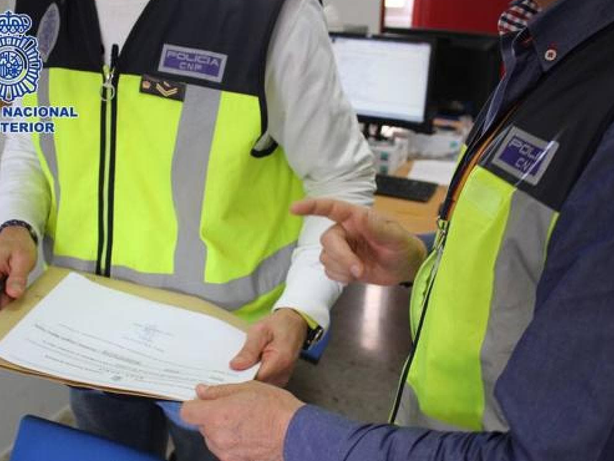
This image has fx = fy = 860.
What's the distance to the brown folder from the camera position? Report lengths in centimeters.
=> Approximately 104.2 centimeters
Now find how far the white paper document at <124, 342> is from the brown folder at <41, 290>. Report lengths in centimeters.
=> Approximately 15.9 centimeters
